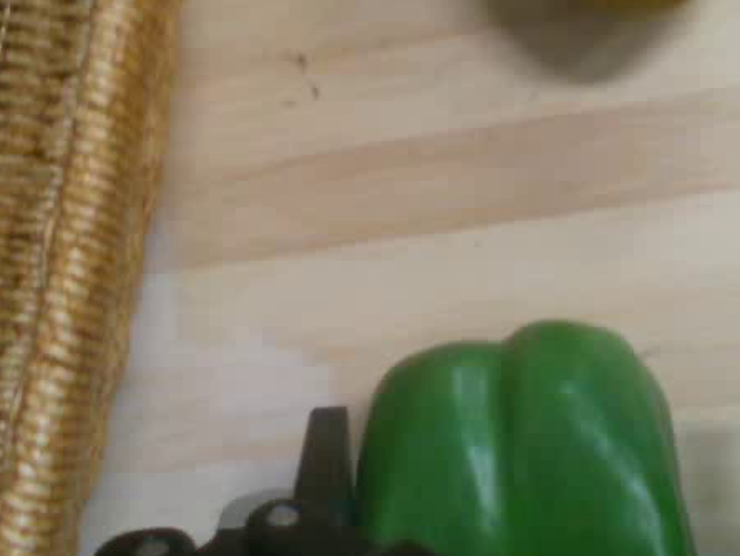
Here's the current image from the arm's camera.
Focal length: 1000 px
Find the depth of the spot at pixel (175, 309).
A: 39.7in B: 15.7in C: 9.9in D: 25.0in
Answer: C
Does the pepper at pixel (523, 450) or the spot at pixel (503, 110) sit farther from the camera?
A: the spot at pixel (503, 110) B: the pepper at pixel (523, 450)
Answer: A
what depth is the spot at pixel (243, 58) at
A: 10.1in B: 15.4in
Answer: A
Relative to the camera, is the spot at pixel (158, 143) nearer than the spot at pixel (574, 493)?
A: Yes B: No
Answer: B
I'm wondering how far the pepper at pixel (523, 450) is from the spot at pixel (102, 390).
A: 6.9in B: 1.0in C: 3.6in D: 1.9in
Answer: C
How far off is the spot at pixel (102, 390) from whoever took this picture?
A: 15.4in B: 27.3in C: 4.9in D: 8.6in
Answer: D
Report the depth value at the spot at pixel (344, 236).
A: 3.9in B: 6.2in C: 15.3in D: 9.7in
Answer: D
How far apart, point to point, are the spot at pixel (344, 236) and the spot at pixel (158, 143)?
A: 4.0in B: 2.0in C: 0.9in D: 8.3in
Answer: B
